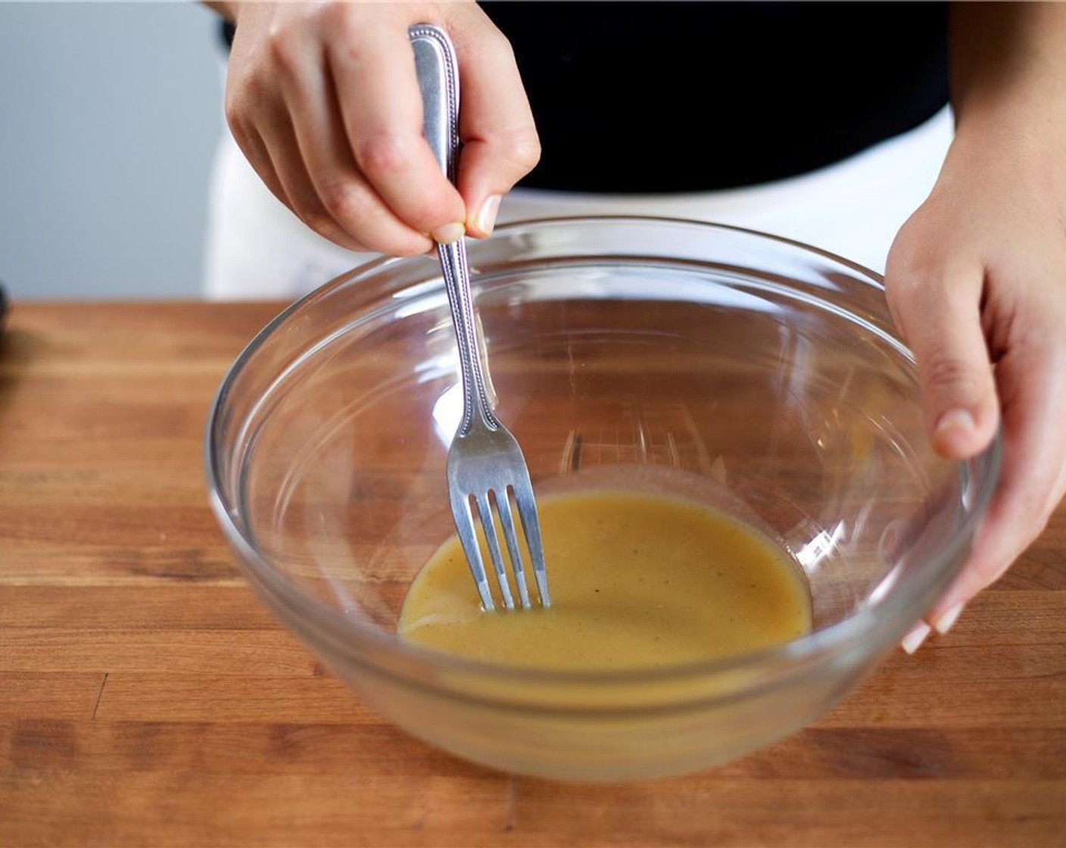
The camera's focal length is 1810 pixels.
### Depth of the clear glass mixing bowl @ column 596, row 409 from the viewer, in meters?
about 0.624 m

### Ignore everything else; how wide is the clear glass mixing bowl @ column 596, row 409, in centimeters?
about 25.5 cm

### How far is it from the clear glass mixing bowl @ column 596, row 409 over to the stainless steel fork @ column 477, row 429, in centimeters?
about 6.7 cm

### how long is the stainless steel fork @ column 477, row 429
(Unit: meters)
about 0.182 m

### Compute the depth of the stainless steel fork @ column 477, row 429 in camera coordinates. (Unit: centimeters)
about 57.0 cm

